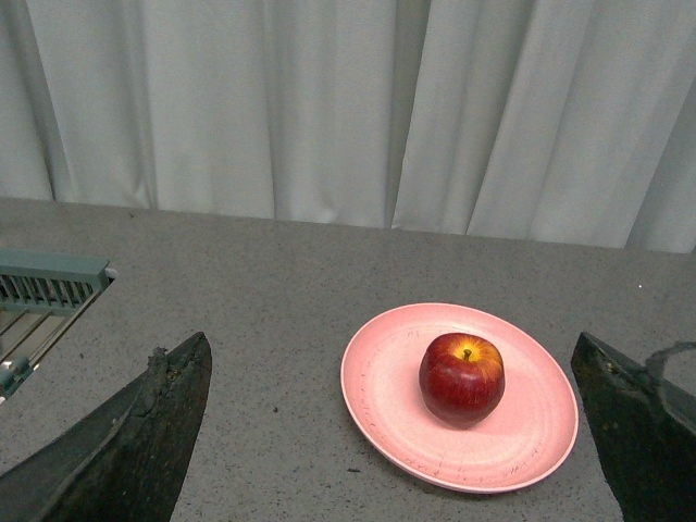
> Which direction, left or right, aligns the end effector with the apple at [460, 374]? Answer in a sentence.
The side of the gripper that the apple at [460, 374] is on is the right.
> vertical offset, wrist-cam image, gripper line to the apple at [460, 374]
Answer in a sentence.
From the hand camera's perspective, the apple at [460, 374] is offset from the gripper centerline by 7.9 inches down.
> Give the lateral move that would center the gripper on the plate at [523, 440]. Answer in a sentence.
The TCP must translate sideways to align with the plate at [523, 440], by 6.0 inches to the right.
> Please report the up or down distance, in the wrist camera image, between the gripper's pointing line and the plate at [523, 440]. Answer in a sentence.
From the hand camera's perspective, the plate at [523, 440] is offset from the gripper centerline by 10.7 inches down.
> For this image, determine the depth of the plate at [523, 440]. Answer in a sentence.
The distance between the lens and the plate at [523, 440] is 15.7 inches.
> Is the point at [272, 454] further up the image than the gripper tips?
No.
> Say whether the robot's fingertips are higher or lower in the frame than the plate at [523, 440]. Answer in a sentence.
In the frame, the robot's fingertips appear higher than the plate at [523, 440].
